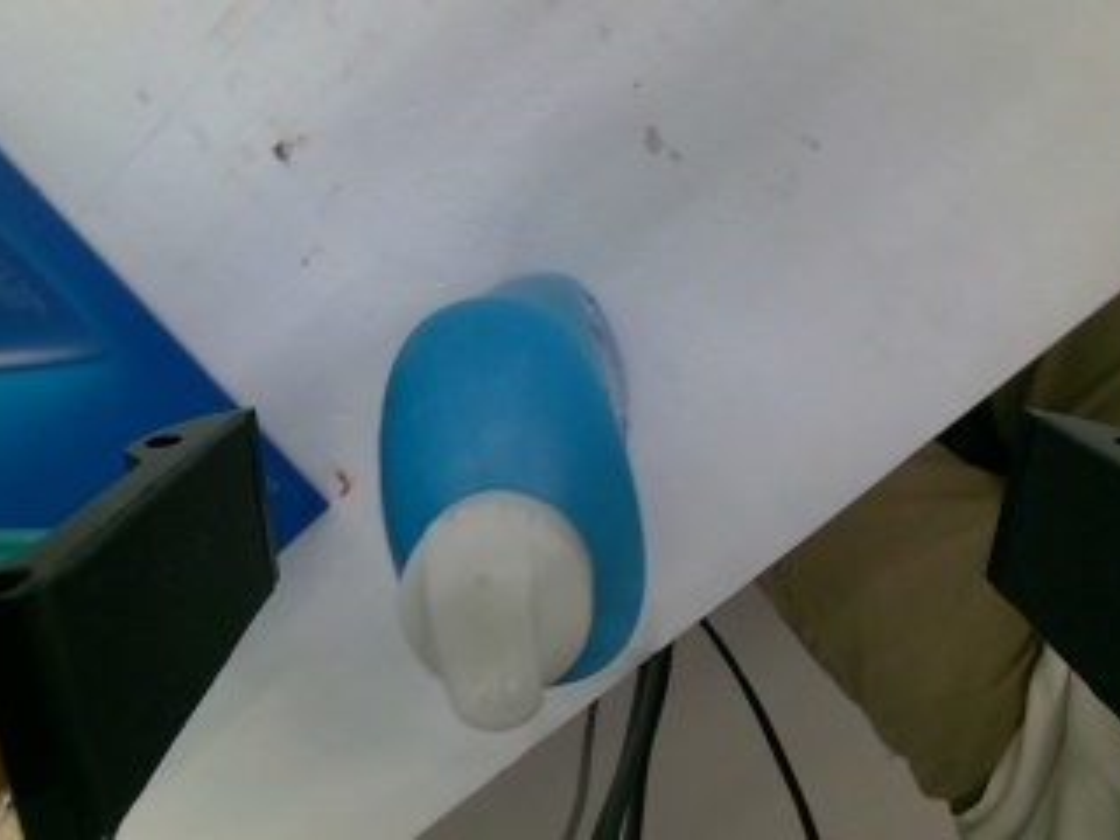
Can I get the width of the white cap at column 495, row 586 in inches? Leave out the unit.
1.2
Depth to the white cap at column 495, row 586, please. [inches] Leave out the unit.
4.7
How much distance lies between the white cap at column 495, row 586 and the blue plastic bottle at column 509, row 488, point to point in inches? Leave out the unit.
0.9
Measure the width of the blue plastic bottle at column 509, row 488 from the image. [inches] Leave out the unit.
1.9
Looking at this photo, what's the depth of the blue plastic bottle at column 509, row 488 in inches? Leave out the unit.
5.4
